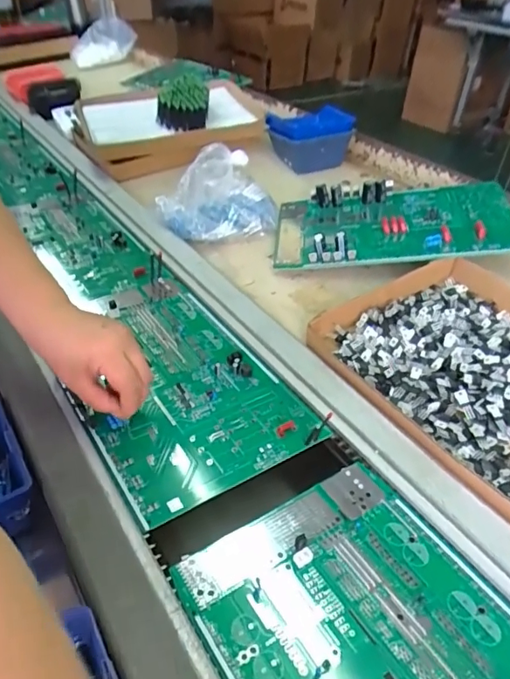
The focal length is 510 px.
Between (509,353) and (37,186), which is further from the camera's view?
(37,186)

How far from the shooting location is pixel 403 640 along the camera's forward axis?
12.79 inches

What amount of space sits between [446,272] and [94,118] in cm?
85.1

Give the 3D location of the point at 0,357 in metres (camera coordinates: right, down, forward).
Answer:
(-0.262, 0.018, 0.517)

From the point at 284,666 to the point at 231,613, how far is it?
45mm

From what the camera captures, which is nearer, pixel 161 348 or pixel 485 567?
pixel 485 567

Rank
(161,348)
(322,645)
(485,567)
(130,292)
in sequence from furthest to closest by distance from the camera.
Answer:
(130,292), (161,348), (485,567), (322,645)

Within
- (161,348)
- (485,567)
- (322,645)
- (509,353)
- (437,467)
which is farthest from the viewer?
(161,348)

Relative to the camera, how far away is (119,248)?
739 millimetres

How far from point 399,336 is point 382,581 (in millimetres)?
263

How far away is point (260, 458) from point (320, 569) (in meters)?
0.106

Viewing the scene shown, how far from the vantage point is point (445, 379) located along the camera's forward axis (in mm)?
497

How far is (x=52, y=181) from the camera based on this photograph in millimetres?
931

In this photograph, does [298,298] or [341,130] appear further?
[341,130]

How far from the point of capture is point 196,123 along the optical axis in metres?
0.942

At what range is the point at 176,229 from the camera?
0.762 m

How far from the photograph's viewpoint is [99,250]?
28.91 inches

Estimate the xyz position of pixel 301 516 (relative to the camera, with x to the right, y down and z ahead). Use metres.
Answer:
(0.036, 0.137, 0.391)

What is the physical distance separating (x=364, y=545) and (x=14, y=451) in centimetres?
28.8

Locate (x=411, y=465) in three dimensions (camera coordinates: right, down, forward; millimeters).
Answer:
(132, 107, 432)

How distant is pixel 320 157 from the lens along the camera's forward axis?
915 mm

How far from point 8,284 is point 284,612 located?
0.341 m

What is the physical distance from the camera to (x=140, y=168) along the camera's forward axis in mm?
994
